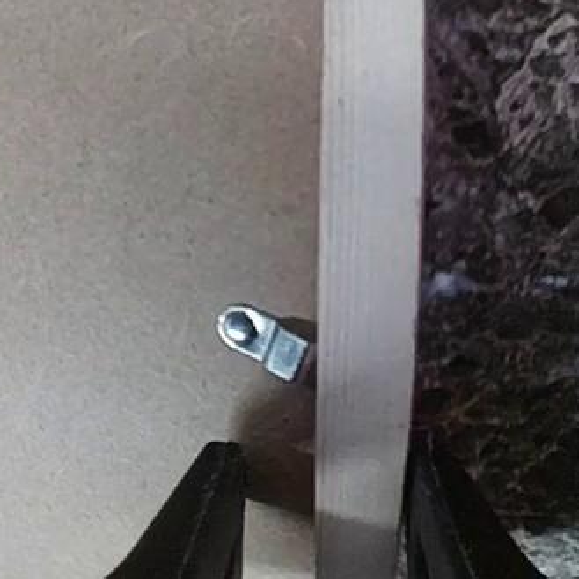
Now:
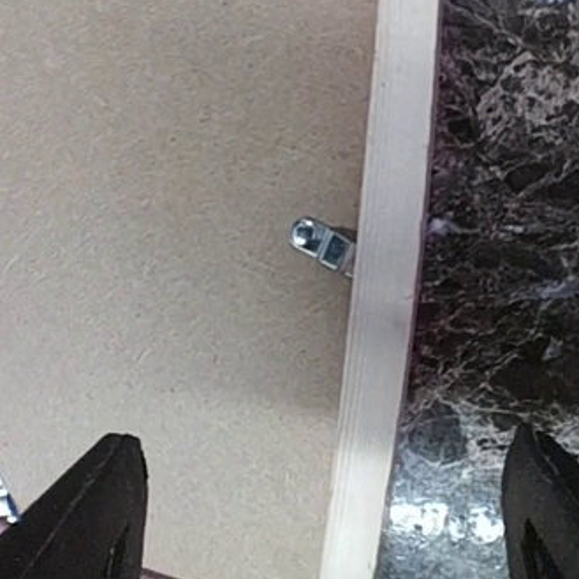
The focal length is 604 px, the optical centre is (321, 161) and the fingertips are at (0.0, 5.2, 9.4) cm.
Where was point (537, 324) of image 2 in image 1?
out of view
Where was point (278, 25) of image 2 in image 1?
[175, 10]
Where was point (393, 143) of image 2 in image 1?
[362, 198]
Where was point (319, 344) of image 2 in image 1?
[277, 473]
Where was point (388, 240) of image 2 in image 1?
[365, 347]
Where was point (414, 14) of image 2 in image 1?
out of view
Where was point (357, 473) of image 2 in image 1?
out of view
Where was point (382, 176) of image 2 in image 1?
[349, 251]
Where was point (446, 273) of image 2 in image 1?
[457, 348]
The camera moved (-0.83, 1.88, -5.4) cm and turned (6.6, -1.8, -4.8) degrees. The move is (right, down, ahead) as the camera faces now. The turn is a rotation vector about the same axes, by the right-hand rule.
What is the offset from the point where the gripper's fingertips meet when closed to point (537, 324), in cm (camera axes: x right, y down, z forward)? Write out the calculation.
Match in image 1: out of view, so can't triangulate
Estimated depth ≈ 14.3 cm
Right of the camera ≈ 5.5 cm
Down from the camera ≈ 4.2 cm
From the fingertips = (right, down, depth) − fingertips = (5.5, 4.2, 14.3) − (0.0, 5.2, 9.4) = (5.5, -1.0, 4.9) cm
Between the fingers? no
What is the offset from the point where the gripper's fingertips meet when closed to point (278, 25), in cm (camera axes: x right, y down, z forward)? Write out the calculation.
Match in image 1: (175, 10)
Lens distortion: small
Corrected for the turn = (175, 10) rotated by (-6.6, 1.8, 4.8) degrees = (208, 72)
Disparity in x = 208 − 278 = -70 px
Pixels from centre = 208 − 321 = -113 px
Depth = (focal length × move right − pixels from centre × move ahead) / disparity = (604 × (-0.83) − (-113) × (-5.4)) / (-70) = (-501.32 − 610.2) / (-70) = -1111.52 / (-70) = 15.9 cm
Right of the camera = (x − centre x) × depth / focal length = (278 − 321) × 15.9 / 604 = -1.1 cm
Down from the camera = (y − centre y) × depth / focal length = (25 − 161) × 15.9 / 604 = -3.6 cm
From the fingertips = (right, down, depth) − fingertips = (-1.1, -3.6, 15.9) − (0.0, 5.2, 9.4) = (-1.1, -8.8, 6.5) cm
Between the fingers? no
